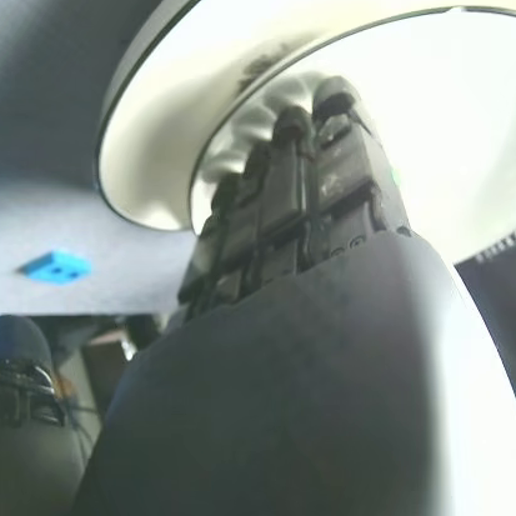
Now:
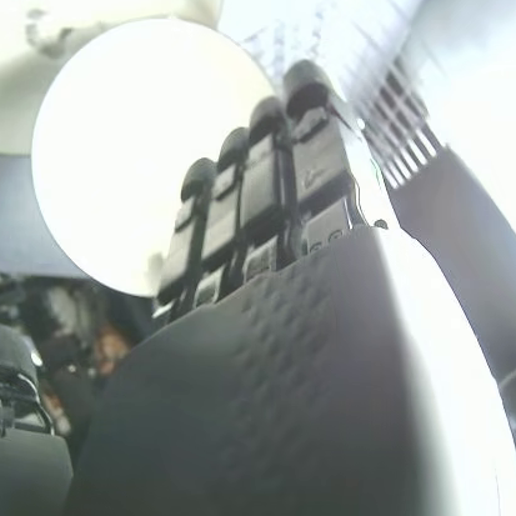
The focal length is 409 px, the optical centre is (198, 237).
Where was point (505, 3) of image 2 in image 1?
out of view
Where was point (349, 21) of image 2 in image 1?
out of view
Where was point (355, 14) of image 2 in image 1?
out of view
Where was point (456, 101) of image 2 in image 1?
out of view
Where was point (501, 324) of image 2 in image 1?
out of view
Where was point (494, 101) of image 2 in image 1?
out of view
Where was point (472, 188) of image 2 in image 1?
out of view
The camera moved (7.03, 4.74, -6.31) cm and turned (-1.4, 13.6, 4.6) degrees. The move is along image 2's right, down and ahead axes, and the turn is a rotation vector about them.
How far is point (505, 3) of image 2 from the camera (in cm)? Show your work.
In image 1: out of view, so can't triangulate
Depth ~ 37.2 cm
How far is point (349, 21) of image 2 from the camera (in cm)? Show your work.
In image 1: out of view, so can't triangulate
Depth ~ 39.9 cm
